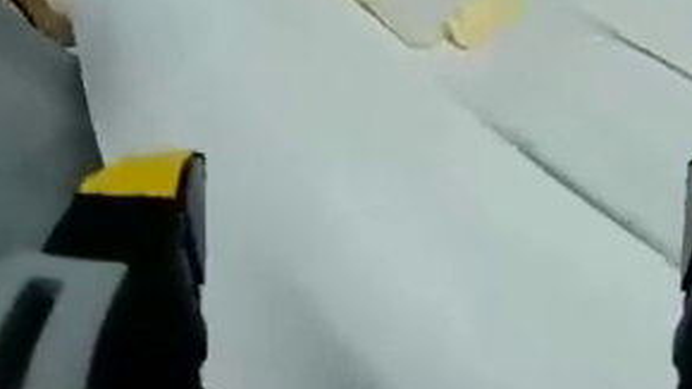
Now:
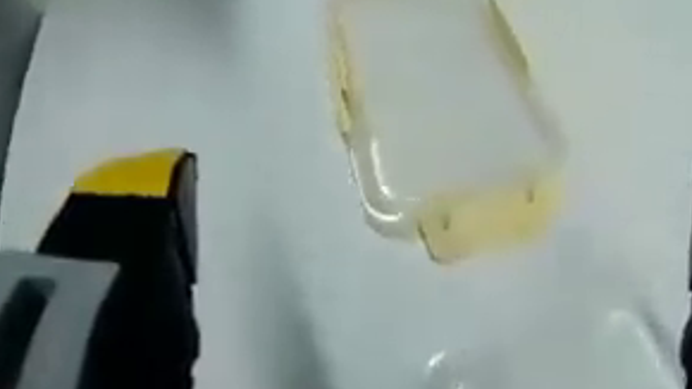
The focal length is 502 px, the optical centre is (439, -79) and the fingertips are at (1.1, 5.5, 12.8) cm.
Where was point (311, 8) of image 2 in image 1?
out of view
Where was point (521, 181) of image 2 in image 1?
out of view
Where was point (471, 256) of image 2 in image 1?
[484, 36]
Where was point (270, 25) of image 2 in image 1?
out of view
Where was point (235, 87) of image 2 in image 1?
[266, 16]
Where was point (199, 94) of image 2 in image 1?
[244, 25]
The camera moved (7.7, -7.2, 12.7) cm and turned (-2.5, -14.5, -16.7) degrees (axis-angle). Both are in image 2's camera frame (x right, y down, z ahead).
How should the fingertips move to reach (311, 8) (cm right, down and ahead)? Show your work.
Same point in image 1: out of view, so can't triangulate
Estimated depth ≈ 33.3 cm
Right of the camera ≈ -8.8 cm
Down from the camera ≈ 6.0 cm
From the fingertips = (right, down, depth) - fingertips = (-8.8, 6.0, 33.3) - (1.1, 5.5, 12.8) = (-9.9, 0.5, 20.5) cm
Between the fingers? no
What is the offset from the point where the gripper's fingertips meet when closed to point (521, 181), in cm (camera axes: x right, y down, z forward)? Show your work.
Same point in image 1: out of view, so can't triangulate
Estimated depth ≈ 22.6 cm
Right of the camera ≈ 4.1 cm
Down from the camera ≈ 13.1 cm
From the fingertips = (right, down, depth) - fingertips = (4.1, 13.1, 22.6) - (1.1, 5.5, 12.8) = (3.0, 7.6, 9.8) cm
Between the fingers? no
